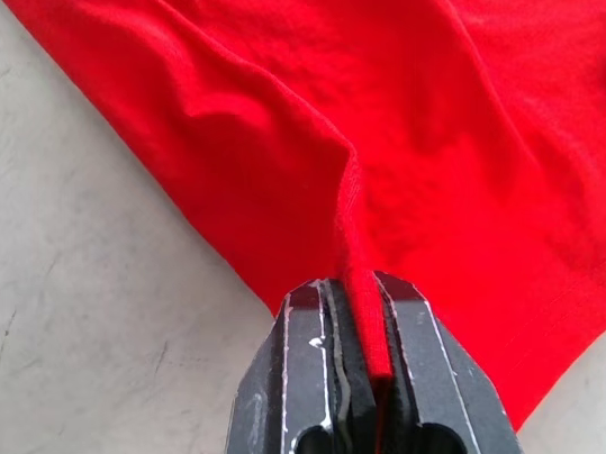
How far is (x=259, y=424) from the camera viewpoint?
56mm

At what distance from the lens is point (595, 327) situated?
154mm

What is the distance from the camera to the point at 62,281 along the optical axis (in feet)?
0.45

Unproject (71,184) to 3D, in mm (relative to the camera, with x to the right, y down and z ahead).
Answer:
(-74, -14, 141)

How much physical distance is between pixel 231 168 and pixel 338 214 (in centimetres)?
4.2

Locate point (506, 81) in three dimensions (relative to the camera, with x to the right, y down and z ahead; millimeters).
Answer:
(78, -56, 169)

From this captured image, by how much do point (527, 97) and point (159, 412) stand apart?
172mm

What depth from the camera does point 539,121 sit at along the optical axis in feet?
0.54

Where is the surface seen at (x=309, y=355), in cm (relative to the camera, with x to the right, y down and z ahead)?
(0.1, 1.9, 6.3)

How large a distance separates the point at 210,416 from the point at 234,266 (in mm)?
46

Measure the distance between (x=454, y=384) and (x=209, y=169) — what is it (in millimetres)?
100

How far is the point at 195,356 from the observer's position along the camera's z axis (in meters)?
0.14

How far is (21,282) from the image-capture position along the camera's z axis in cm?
13.5

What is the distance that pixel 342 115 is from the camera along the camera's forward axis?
0.15 metres

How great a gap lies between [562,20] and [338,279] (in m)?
0.17

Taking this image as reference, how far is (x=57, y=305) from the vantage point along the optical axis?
0.13 m

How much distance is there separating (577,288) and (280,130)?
0.392ft

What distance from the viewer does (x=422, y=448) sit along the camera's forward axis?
5.7 centimetres
